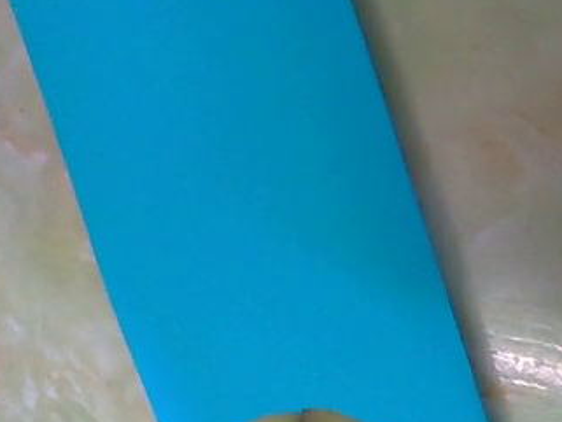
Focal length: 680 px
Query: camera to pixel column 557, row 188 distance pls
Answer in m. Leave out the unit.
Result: 0.101
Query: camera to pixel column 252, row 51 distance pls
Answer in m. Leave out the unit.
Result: 0.127
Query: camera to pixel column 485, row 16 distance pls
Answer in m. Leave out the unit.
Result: 0.100
